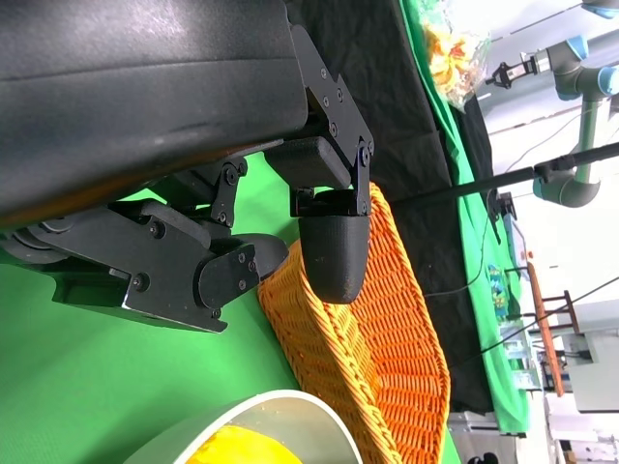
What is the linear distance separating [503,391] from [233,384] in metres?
0.860

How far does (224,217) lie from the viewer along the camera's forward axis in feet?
0.436

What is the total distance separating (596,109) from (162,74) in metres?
1.357

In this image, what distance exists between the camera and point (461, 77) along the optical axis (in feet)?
2.536

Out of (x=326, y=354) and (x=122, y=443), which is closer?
(x=122, y=443)

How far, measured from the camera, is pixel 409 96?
0.743 m

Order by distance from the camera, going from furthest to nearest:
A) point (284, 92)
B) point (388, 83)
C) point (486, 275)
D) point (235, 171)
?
point (486, 275), point (388, 83), point (235, 171), point (284, 92)

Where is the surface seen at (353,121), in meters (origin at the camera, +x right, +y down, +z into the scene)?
(0.013, -0.039, 0.131)

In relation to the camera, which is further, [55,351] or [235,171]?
[55,351]

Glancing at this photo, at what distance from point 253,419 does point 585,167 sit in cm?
131.9

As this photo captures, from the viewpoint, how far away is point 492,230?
3.368 ft

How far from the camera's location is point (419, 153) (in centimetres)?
78.0

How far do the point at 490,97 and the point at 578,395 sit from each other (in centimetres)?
105.0

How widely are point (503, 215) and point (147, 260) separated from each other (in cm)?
159.6

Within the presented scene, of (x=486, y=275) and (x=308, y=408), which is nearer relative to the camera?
(x=308, y=408)

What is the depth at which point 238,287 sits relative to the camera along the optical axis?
0.369 feet

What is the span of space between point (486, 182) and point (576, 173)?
0.684 m

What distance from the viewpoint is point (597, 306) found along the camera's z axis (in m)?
1.427

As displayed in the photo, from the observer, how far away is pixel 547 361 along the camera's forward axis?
103.4 centimetres

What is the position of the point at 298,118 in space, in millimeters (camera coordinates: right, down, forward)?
(-4, -27, 88)

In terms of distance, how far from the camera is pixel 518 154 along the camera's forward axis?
160.5 cm

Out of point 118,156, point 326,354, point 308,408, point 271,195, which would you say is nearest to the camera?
point 118,156

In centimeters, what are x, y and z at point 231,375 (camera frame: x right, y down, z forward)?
(-6.7, 11.3, 29.6)
